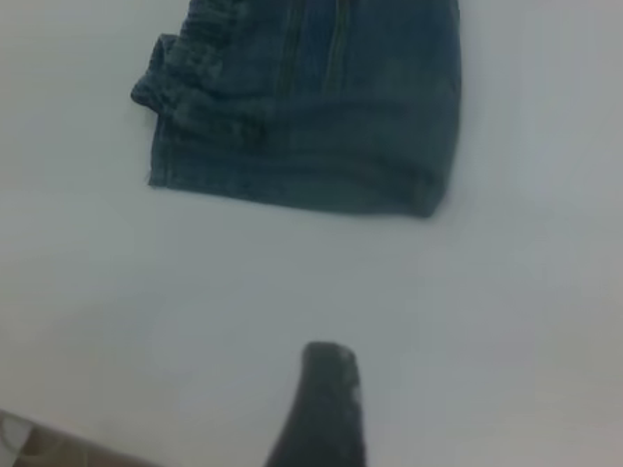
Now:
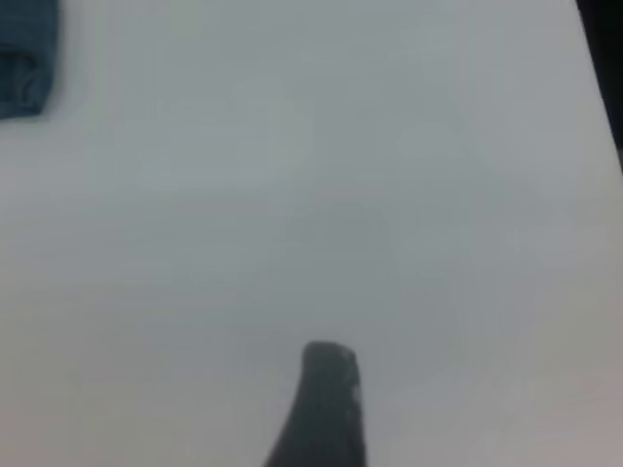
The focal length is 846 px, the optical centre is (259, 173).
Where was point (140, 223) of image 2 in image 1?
[493, 331]
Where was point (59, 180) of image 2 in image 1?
[434, 276]
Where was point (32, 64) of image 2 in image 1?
[431, 178]
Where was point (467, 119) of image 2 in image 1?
out of view
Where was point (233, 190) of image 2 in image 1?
[578, 324]
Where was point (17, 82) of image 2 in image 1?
[416, 190]
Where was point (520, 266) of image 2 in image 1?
out of view
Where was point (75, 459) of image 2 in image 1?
out of view
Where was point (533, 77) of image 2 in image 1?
out of view
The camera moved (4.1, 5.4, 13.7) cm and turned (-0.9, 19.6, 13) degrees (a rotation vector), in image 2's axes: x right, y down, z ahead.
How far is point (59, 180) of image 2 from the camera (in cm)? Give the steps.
In image 1: (434, 276)
Lens distortion: small
With the camera's turn undone = (434, 276) rotated by (0.9, -19.6, -13) degrees = (161, 252)
Disparity in x = 161 - 59 = 102 px
Pixels from centre = 161 - 259 = -98 px
Depth = (focal length · move right - pixels from centre · move ahead) / disparity = (846 · 4.1 - (-98) · 13.7) / 102 = (3468.6 - (-1342.6)) / 102 = 4811.2 / 102 = 47.2 cm
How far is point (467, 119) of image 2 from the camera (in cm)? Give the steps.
In image 1: out of view, so can't triangulate
Depth by eye ≈ 48.2 cm
